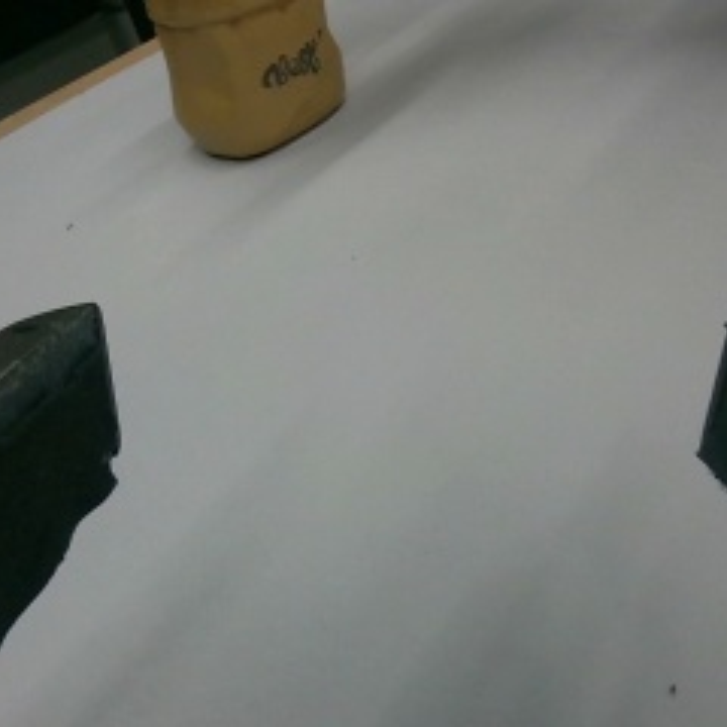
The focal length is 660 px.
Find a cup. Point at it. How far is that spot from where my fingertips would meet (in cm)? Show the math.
Where the fingertips would meet: at (422, 375), depth ≈ 11.2 cm
Cup: at (246, 74), depth ≈ 28.1 cm
Ahead = object depth − fingertip depth = 28.1 − 11.2 = 16.9 cm
Right of the fingertips ≈ -6.0 cm
Down from the fingertips ≈ -12.6 cm
Total distance = √(ahead² + right² + down²) = √(16.9² + (-6.0)² + (-12.6)²) = 21.9 cm
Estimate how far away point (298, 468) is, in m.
0.17
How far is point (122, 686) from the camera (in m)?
0.14
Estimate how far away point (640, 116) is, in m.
0.27
